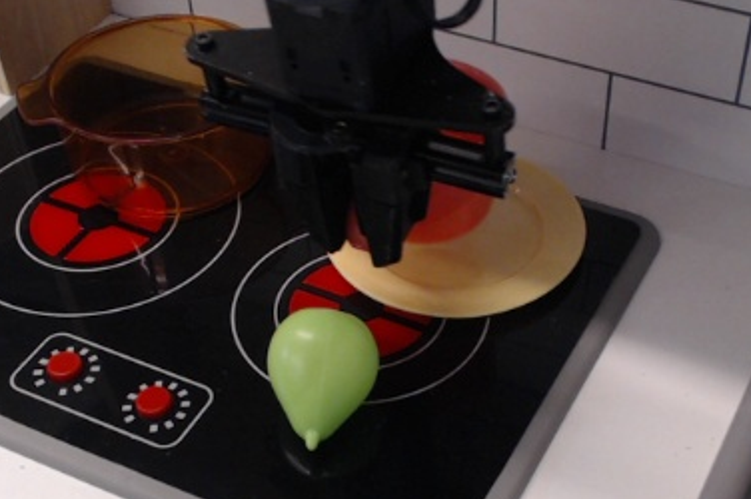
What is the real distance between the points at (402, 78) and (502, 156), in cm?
3.6
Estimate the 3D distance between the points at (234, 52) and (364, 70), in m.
0.051
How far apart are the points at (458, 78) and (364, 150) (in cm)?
3.7
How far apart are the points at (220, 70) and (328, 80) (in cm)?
3.9
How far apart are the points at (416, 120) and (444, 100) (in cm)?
1.1
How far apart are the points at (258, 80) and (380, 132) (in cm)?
3.8
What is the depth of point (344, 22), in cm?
31.1
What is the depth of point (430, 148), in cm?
35.2
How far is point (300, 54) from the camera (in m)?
0.327
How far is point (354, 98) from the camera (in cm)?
33.3
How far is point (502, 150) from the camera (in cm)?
34.2
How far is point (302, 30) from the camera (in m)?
0.319
